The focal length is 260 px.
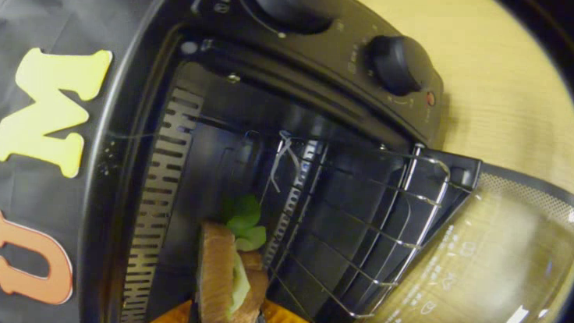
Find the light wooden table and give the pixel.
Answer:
(496, 74)

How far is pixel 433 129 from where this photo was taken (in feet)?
0.471

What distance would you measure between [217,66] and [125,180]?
0.060 metres

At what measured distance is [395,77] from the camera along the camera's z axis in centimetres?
11.1

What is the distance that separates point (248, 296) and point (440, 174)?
0.427 ft

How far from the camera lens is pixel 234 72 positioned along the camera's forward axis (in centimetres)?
9.4

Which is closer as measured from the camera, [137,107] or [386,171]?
[137,107]

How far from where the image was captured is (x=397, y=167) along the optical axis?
157mm

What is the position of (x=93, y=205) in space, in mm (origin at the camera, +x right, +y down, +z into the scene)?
(-65, 15, 68)

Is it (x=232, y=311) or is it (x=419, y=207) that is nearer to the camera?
(x=232, y=311)

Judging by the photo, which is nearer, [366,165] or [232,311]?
[232,311]

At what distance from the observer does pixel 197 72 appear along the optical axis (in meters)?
0.100

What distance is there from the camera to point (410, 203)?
144mm

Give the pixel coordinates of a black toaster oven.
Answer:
(262,112)

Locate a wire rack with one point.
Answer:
[363,228]

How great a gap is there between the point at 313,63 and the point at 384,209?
112 mm

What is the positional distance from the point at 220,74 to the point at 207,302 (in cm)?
11.5

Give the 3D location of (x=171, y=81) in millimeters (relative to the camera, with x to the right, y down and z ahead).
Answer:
(-38, -35, 81)

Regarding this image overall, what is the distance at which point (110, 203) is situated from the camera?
0.072m

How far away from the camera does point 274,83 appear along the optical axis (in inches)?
3.95
